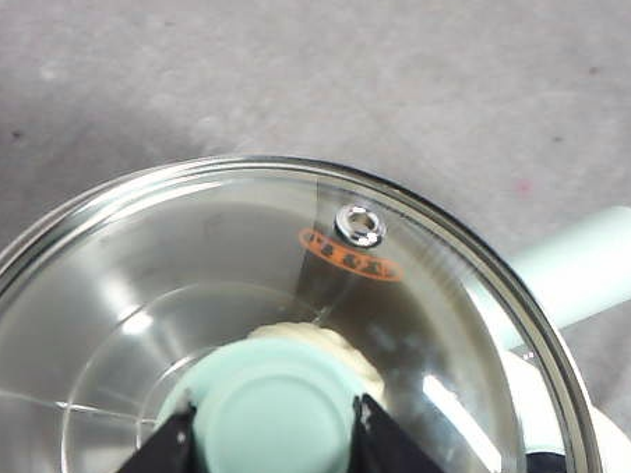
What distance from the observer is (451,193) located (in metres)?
0.35

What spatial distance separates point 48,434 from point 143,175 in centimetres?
7.1

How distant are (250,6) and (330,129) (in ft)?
0.29

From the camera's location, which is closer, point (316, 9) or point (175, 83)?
point (175, 83)

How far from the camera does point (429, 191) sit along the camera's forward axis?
0.35 metres

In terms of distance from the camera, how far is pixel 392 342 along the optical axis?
168mm

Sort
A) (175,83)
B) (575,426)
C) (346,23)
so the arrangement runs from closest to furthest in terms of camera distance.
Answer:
(575,426)
(175,83)
(346,23)

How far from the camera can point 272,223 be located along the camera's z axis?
170 mm

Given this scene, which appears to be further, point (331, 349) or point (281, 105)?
point (281, 105)

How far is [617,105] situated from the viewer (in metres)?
0.38

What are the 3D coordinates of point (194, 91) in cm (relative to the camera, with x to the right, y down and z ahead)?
(-6.7, -8.0, 35.0)

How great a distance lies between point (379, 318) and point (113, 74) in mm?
245

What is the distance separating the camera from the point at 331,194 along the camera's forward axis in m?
0.17

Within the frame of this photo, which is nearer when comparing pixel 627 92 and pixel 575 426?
pixel 575 426

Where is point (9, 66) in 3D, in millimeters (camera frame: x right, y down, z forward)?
(-166, -92, 340)

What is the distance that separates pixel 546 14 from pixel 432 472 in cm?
36.6

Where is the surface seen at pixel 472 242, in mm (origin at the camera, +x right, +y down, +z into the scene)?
(41, 2, 169)

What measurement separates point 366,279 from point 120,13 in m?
0.27

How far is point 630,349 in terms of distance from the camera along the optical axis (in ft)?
1.10

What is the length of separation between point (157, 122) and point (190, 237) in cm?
19.3

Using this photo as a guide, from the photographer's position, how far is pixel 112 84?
34.5 centimetres

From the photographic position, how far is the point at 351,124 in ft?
1.17

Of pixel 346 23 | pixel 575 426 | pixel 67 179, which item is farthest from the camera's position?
pixel 346 23
